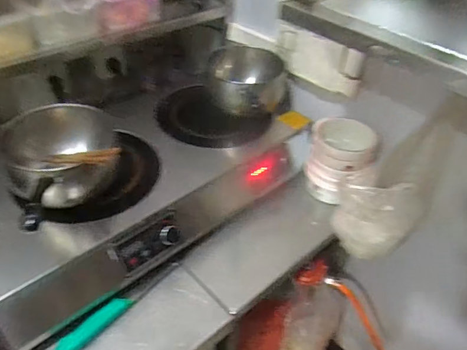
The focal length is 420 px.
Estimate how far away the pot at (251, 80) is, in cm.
101.0
